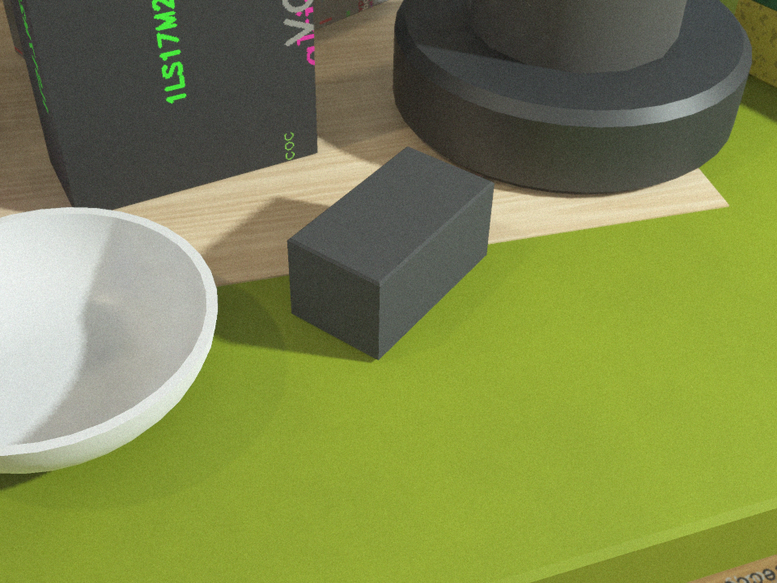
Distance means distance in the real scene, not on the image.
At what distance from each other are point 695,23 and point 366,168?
0.139 m

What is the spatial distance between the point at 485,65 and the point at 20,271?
17.2cm

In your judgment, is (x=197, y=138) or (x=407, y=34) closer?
(x=197, y=138)

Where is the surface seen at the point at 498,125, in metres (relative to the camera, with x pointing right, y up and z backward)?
(0.038, 0.057, -0.350)

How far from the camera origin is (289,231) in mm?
346

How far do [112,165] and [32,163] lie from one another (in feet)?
0.161

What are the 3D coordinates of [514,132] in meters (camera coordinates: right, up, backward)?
(0.043, 0.054, -0.349)

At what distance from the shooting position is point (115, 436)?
24.8 centimetres

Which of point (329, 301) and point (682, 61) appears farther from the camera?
point (682, 61)

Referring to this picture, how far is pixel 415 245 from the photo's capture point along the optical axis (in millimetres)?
294

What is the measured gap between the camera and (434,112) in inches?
14.47

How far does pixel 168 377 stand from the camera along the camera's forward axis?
11.19 inches

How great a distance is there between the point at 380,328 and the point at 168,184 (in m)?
0.109

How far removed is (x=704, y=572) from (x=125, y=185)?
0.724 feet

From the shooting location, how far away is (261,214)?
1.158ft

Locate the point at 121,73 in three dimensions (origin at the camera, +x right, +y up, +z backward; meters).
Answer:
(-0.084, 0.069, -0.322)

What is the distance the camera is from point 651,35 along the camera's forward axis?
1.174 feet

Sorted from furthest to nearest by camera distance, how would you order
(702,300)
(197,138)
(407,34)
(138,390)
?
(407,34) → (197,138) → (702,300) → (138,390)

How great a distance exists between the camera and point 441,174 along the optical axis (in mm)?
320

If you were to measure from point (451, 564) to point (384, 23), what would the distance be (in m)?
0.278

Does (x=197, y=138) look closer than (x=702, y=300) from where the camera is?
No

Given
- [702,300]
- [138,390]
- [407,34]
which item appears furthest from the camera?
[407,34]

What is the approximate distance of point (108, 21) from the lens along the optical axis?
309mm
